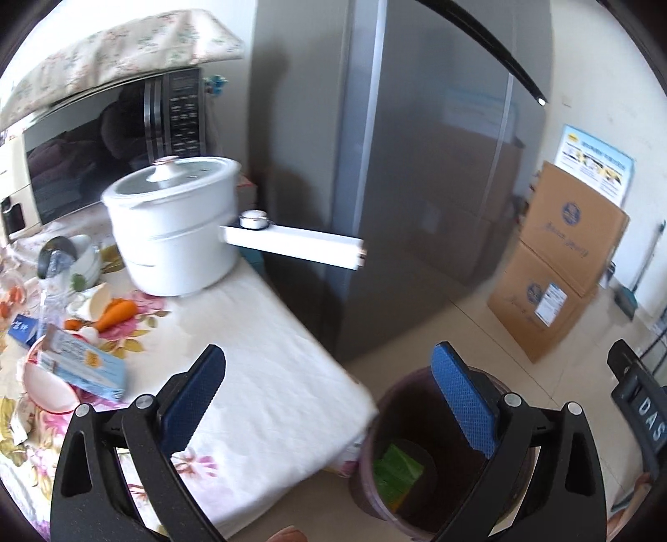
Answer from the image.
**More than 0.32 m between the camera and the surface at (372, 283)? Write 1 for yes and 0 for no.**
1

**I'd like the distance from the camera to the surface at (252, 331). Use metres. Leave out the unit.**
0.332

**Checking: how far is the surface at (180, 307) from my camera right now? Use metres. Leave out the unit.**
0.347

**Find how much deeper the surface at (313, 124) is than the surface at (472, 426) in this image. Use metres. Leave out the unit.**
0.315

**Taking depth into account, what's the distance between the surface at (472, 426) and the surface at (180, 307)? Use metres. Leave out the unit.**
0.394

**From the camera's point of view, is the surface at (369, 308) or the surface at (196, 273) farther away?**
surface at (369, 308)

